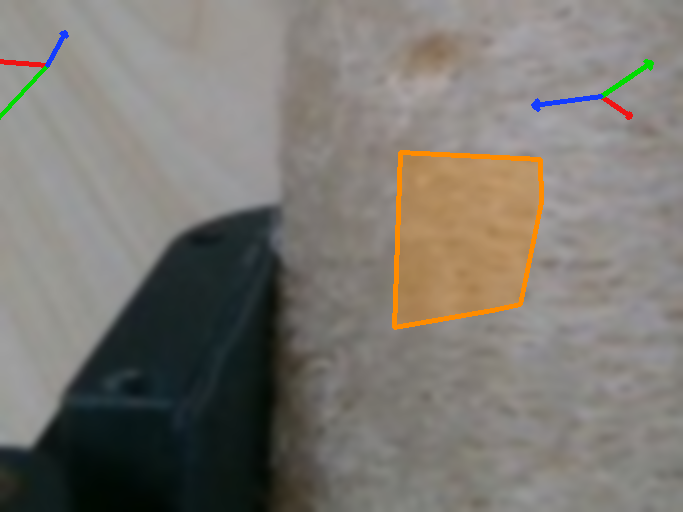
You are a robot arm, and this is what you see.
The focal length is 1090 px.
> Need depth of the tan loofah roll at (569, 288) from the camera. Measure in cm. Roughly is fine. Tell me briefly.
About 7 centimetres.
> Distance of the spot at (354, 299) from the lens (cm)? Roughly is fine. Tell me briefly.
I'd say 8 centimetres.
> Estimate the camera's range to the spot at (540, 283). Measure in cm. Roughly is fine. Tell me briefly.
Approximately 7 centimetres.
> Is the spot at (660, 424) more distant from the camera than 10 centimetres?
No.
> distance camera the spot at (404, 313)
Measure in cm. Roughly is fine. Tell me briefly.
That's 8 centimetres.
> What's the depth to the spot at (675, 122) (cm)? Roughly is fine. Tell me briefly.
Roughly 8 centimetres.
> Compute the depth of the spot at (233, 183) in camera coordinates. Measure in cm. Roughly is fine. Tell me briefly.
19 centimetres from the camera.
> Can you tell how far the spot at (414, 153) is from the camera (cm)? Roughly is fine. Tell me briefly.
Close to 8 centimetres.
